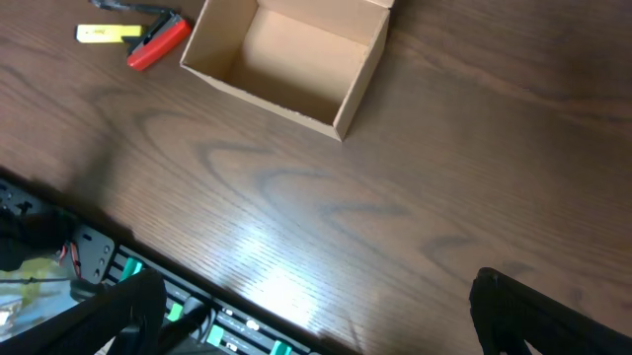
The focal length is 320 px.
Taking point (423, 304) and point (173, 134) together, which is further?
point (173, 134)

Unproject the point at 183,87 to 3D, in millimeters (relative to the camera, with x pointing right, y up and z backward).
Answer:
(-188, 129, -462)

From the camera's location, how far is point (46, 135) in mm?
499

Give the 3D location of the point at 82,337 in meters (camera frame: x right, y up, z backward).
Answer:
(-0.047, -0.033, -0.064)

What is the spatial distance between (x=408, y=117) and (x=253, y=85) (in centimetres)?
21.4

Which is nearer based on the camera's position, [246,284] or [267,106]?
[267,106]

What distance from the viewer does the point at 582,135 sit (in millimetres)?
378

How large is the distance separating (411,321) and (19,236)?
0.503 meters

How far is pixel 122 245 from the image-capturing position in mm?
452

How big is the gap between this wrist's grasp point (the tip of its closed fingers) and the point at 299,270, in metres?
0.346

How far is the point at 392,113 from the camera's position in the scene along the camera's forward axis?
16.29 inches

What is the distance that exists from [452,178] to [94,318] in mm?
400

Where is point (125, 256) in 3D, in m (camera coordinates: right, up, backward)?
(-0.263, -0.114, -0.447)

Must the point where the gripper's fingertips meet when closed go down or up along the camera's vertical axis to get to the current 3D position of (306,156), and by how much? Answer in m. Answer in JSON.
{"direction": "up", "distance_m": 0.061}

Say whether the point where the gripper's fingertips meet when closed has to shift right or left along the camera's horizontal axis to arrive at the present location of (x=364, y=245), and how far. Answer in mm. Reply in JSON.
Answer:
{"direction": "right", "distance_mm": 67}

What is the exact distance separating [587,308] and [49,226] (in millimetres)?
690

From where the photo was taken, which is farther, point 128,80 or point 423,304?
point 128,80

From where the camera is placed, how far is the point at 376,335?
0.409 m

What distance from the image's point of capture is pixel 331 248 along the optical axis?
422 millimetres

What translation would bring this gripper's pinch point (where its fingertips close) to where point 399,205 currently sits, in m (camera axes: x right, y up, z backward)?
(0.110, -0.003, -0.314)

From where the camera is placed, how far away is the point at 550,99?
1.262 ft

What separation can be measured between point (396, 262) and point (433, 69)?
251 millimetres

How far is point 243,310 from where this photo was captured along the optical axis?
427mm

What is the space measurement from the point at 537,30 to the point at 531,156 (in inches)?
6.13

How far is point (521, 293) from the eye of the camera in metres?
0.076
